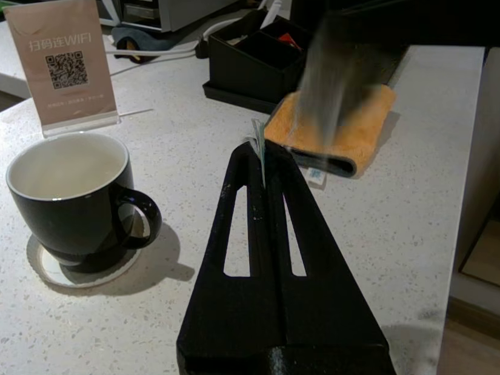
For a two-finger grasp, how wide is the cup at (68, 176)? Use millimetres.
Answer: It's about 86 mm across.
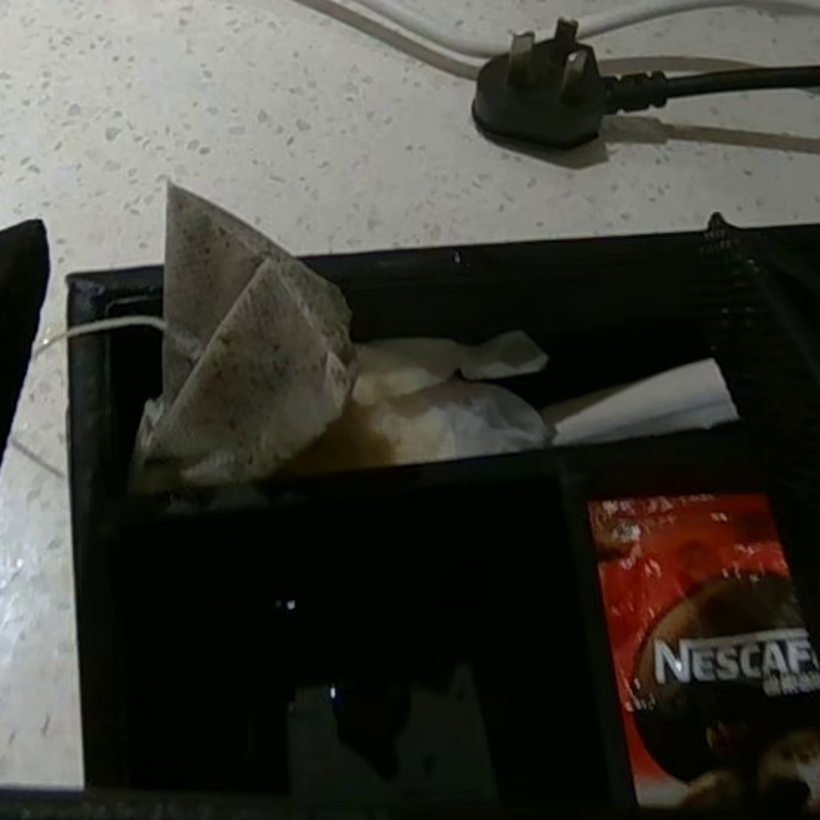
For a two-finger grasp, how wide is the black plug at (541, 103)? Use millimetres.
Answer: It's about 39 mm across.
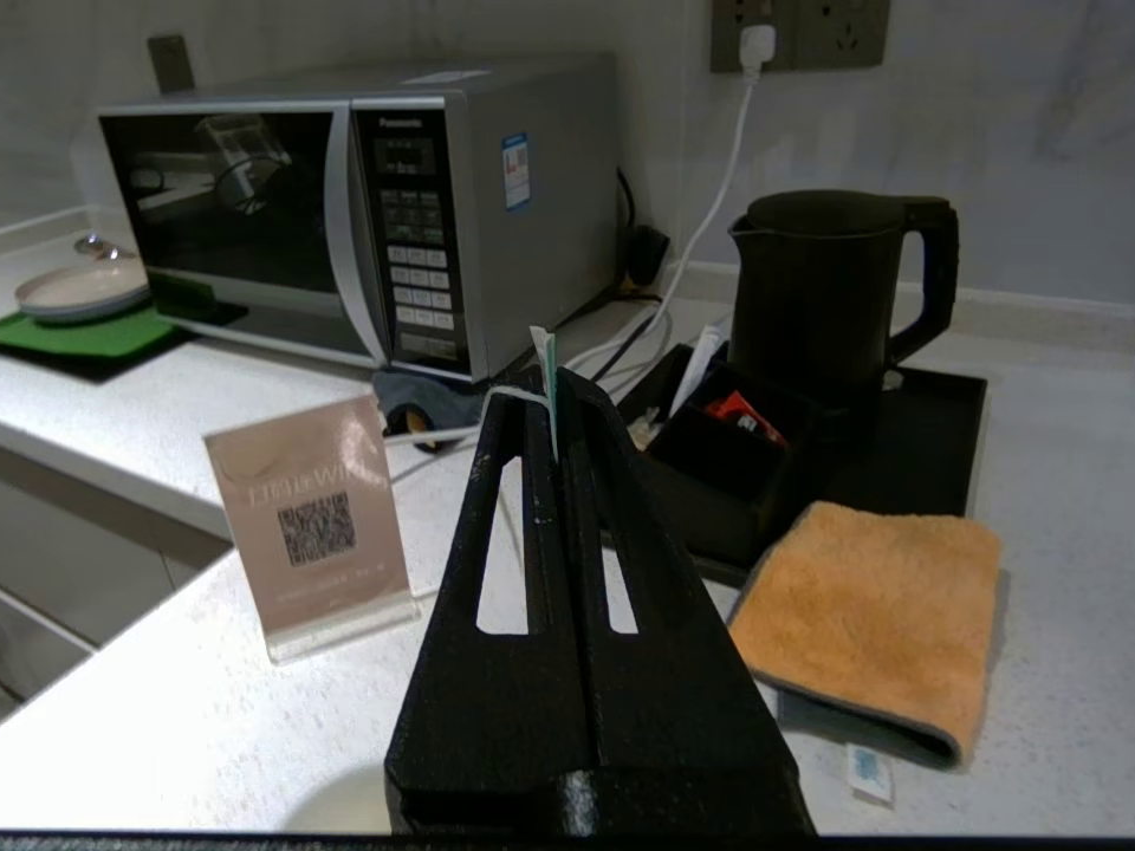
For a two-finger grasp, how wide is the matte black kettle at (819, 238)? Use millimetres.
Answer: It's about 190 mm across.
